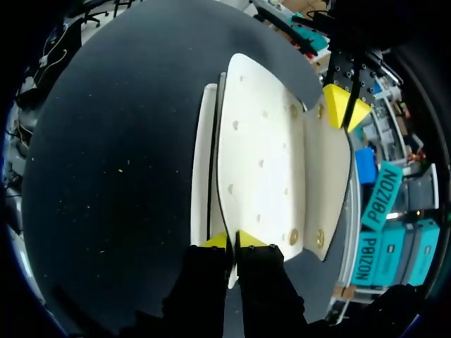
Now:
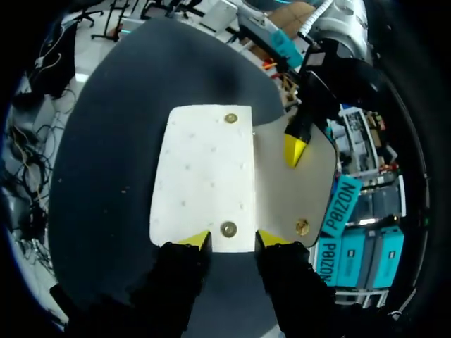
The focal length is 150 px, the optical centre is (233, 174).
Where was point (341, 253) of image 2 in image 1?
[381, 248]
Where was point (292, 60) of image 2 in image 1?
[315, 43]
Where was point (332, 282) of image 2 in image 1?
[369, 281]
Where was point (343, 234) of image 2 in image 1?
[384, 228]
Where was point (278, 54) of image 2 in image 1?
[301, 36]
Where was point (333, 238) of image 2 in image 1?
[374, 232]
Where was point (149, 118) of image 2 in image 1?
[172, 64]
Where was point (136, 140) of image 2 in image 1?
[150, 89]
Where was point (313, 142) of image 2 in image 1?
moved
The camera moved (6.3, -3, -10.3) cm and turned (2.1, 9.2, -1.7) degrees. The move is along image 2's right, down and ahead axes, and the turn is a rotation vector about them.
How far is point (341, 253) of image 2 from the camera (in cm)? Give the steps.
In image 1: (381, 248)
Lens distortion: too large to triangulate
Depth: about 63.5 cm
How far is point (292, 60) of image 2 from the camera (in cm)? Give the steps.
In image 1: (315, 43)
Lens distortion: too large to triangulate
Depth: about 100.6 cm
